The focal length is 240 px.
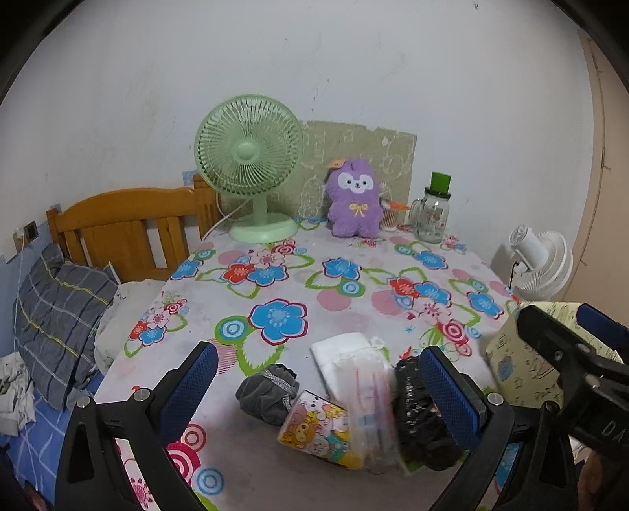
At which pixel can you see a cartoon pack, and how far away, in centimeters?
(315, 432), 16.1 centimeters

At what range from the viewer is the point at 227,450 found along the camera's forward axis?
167mm

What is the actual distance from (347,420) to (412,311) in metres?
0.229

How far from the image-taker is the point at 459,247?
0.585m

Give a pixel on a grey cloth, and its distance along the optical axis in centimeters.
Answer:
(267, 393), 19.9 centimeters

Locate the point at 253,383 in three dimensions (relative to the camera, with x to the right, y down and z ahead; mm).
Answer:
(-59, 101, 204)

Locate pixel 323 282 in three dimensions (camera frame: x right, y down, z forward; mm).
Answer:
(11, 14, 412)

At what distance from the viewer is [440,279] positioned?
43.7 centimetres

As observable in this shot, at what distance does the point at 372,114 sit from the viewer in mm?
545

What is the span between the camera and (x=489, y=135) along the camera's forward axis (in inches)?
21.28

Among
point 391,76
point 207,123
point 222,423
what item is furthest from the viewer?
point 391,76

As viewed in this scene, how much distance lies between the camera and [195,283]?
385mm

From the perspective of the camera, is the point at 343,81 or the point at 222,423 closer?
the point at 222,423

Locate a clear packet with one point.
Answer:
[362,385]

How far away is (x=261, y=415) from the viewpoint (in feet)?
0.601

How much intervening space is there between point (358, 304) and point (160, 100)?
78.3 centimetres

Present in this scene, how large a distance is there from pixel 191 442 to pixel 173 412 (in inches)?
6.64

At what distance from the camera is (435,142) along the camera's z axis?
0.577 metres

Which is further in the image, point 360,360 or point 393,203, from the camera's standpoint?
point 393,203

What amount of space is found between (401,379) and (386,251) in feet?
1.277
